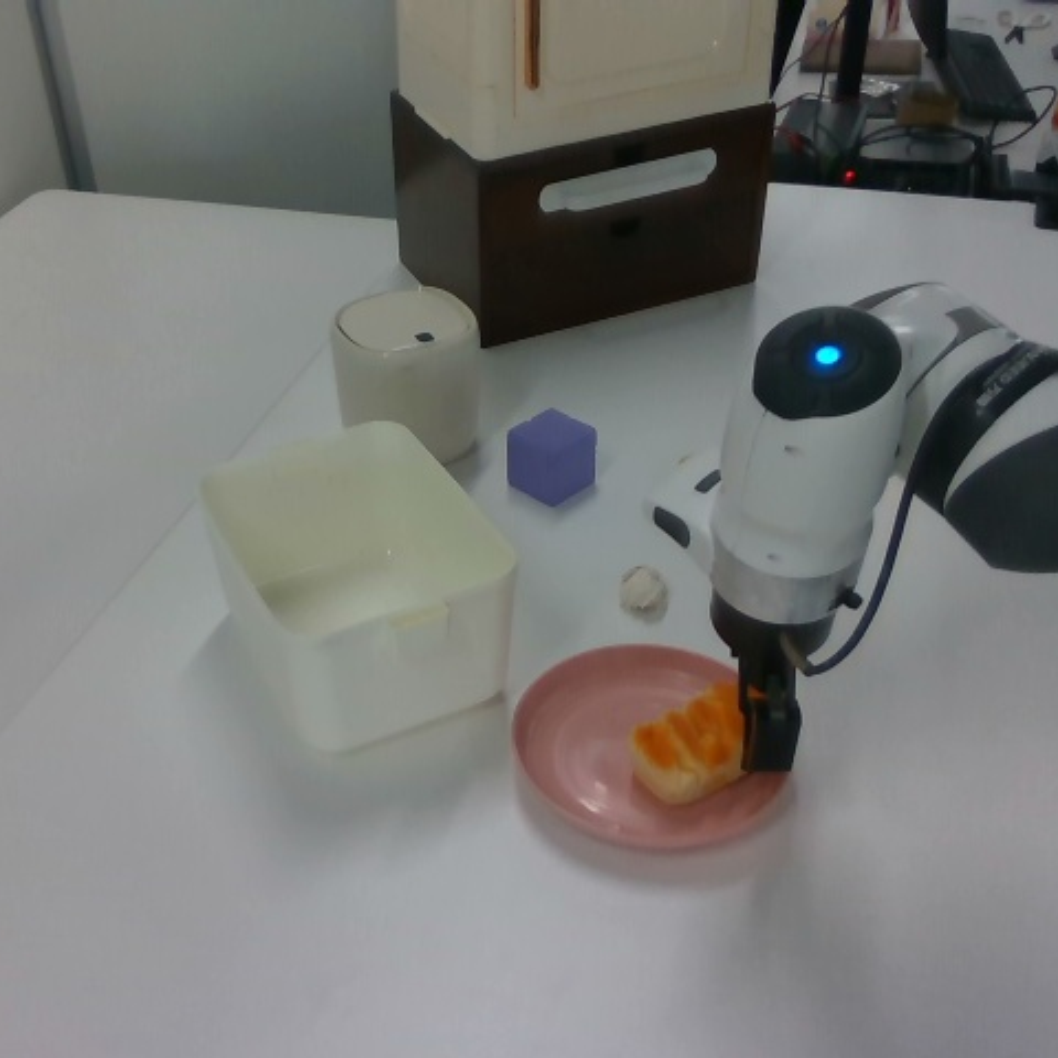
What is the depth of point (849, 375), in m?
0.654
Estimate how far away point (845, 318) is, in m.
0.673
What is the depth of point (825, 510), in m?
0.690
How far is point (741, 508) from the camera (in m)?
0.721
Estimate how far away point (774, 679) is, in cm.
83.9
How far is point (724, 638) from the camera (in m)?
0.833
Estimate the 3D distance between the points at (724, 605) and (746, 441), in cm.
15.6
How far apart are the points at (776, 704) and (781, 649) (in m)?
0.040
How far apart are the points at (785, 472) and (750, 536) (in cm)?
6.7
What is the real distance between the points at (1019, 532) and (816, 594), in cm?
11.7
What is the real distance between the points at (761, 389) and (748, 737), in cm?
28.9
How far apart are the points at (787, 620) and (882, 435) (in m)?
0.149
